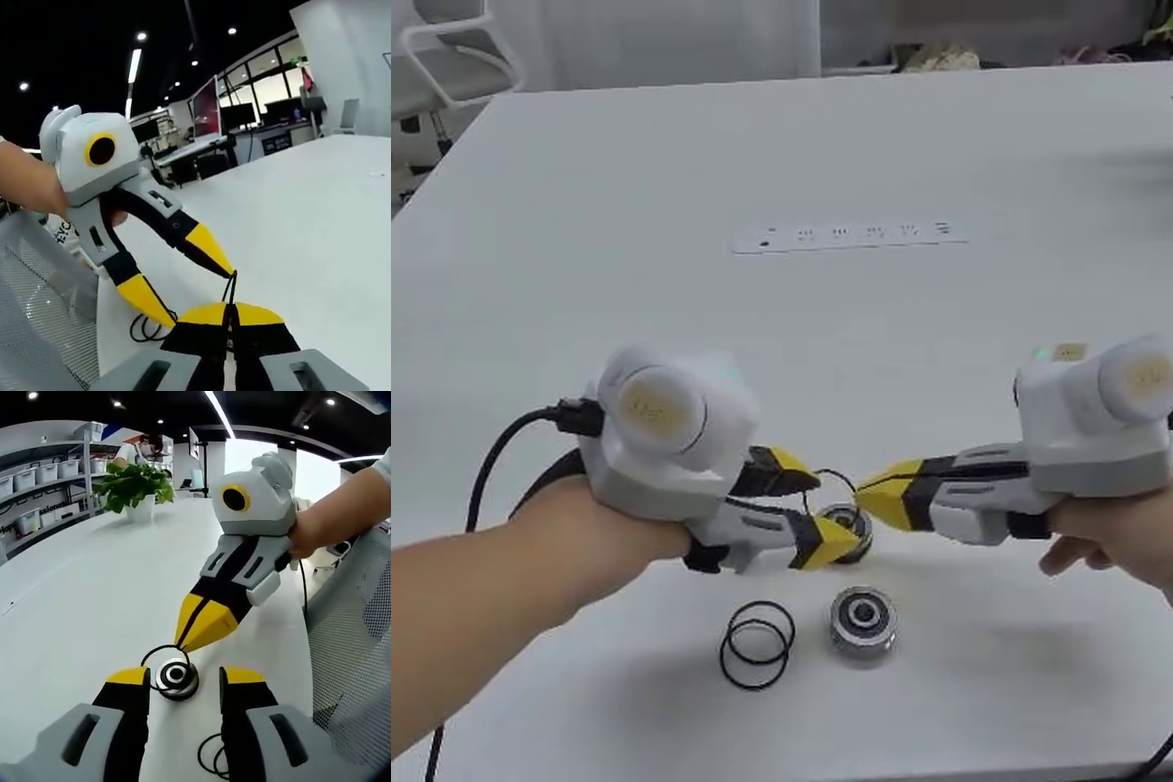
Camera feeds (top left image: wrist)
Q1. Distance from camera: which is greater, the spot at (326, 315) or the spot at (254, 82)?
A1. spot at (254, 82)

Q2. Distance from camera: which is greater, the spot at (293, 365) or the spot at (310, 242)?
A2. spot at (310, 242)

Q3. Distance from camera: which is greater, the spot at (302, 97) or the spot at (351, 96)?
A3. spot at (302, 97)

Q4. what is distance of the spot at (172, 259) to the camera
Measure in centimeters.
A4. 28.2

Q5. Give me the direct distance from the spot at (293, 365) to the spot at (302, 97). Measure in centimeters.
A5. 252.3

Q6. Estimate, in the real 3D scene, the distance from the spot at (254, 82) to the spot at (351, 96). Measure in centimeters.
A6. 225.3

